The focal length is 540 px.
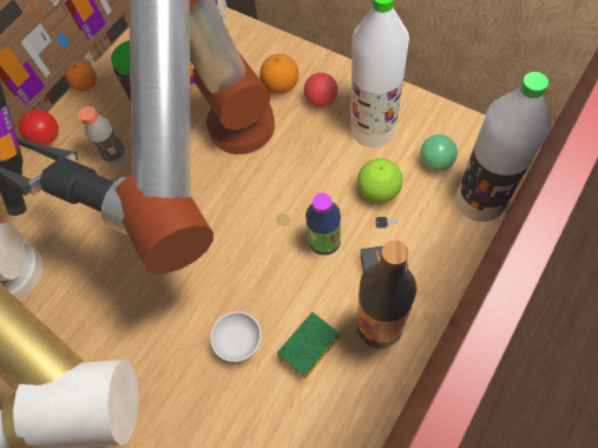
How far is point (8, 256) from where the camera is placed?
0.89m

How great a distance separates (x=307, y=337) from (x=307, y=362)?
0.129 feet

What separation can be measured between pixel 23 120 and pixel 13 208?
0.864ft

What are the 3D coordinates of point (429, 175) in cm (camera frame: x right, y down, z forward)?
(24.2, -9.0, 100.7)

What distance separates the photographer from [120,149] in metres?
1.05

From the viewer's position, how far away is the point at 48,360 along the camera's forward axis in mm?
590

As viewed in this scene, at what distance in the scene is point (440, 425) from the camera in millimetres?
267

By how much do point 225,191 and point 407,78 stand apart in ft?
2.52

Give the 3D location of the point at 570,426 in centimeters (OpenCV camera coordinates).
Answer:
(71.5, 53.2, 140.6)

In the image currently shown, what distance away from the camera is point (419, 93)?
1092 mm

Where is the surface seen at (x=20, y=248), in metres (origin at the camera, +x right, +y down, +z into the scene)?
(-0.475, 0.041, 0.930)

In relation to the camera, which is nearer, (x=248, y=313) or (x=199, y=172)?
(x=248, y=313)

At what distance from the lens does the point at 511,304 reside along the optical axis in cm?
29.1

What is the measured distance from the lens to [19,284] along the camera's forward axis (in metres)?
0.93

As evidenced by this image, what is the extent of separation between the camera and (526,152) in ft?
2.52

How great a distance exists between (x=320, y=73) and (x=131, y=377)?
0.67 metres

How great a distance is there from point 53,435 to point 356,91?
67.6cm

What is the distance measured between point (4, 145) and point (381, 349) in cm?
64.4

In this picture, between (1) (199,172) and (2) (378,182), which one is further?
(1) (199,172)

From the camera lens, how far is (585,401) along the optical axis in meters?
1.43
